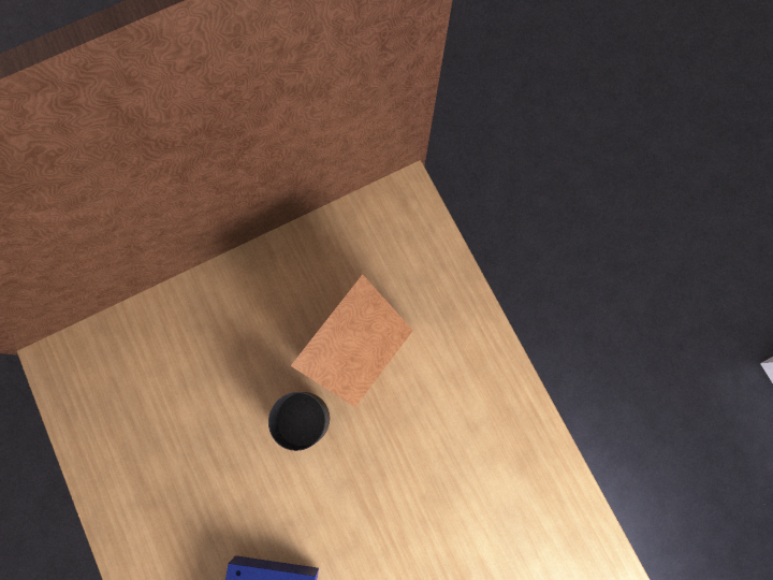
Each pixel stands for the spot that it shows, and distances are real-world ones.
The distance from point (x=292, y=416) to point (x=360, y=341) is 7 in.
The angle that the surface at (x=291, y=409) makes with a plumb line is 90°.
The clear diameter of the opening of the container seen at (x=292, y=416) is 3 in.
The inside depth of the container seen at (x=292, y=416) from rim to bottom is 2 in.
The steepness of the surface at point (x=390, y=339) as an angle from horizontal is 60°.
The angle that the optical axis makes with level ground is 79°.
